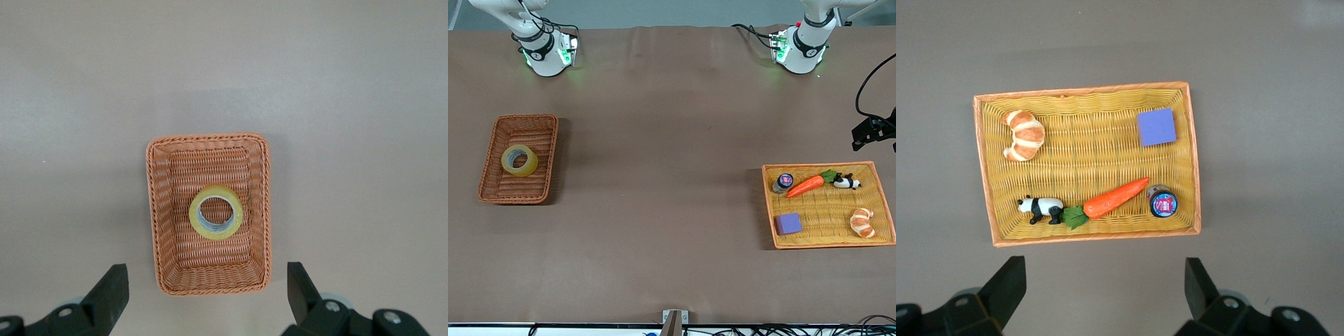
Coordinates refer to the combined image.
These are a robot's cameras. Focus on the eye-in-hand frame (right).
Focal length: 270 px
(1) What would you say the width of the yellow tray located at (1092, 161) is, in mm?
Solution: 275 mm.
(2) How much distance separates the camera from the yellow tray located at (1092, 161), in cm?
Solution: 55.3 cm.
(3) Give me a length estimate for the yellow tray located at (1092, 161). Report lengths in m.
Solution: 0.394 m.
